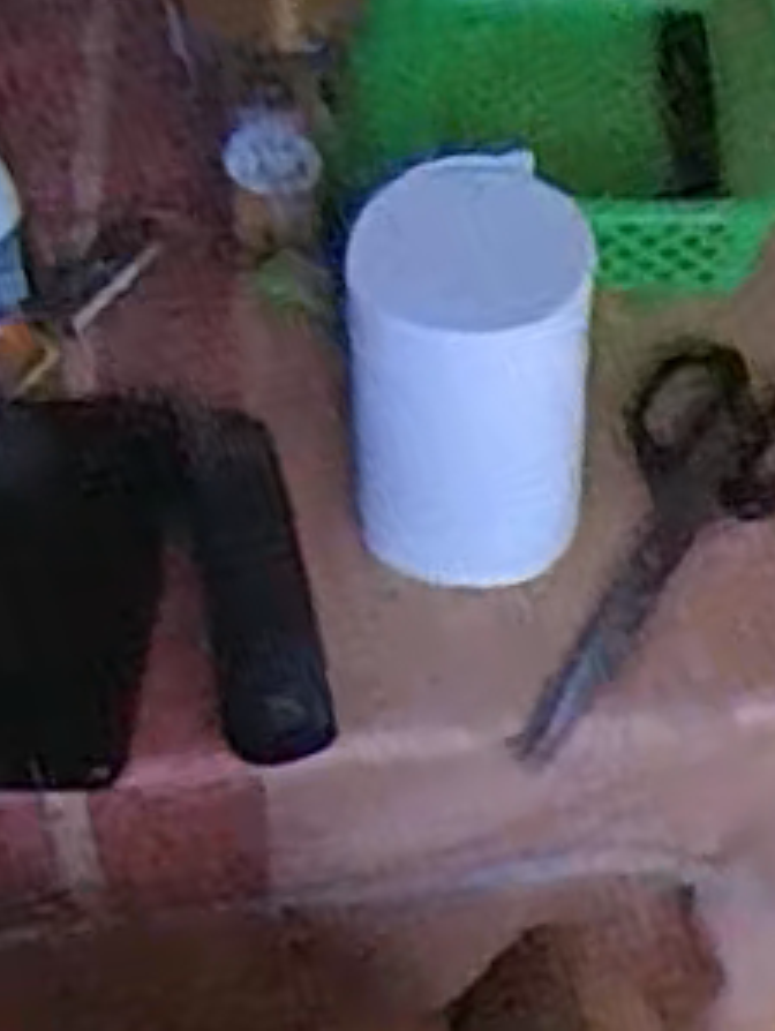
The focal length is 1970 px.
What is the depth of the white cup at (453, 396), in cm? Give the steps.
Edge pixels: (469, 153), (469, 590)
Real size: about 14.8 cm
Apparent size = 590 - 153 = 437 px
Depth = focal length * real size / apparent size = 1970 * 14.8 / 437 = 66.7 cm
